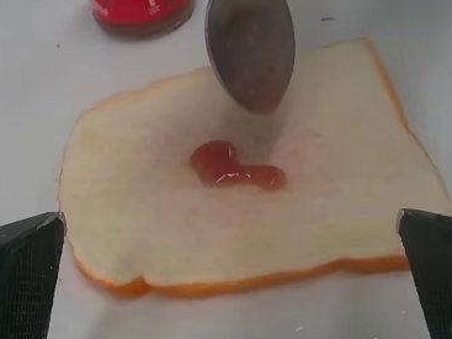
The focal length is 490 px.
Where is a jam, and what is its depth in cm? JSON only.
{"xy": [214, 163], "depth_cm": 17.7}
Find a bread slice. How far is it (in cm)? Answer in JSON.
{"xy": [149, 229], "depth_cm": 16.4}
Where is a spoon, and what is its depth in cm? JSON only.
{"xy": [250, 44], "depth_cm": 14.2}
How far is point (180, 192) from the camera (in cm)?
17.1
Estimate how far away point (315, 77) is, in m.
0.20
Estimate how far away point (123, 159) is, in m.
0.19
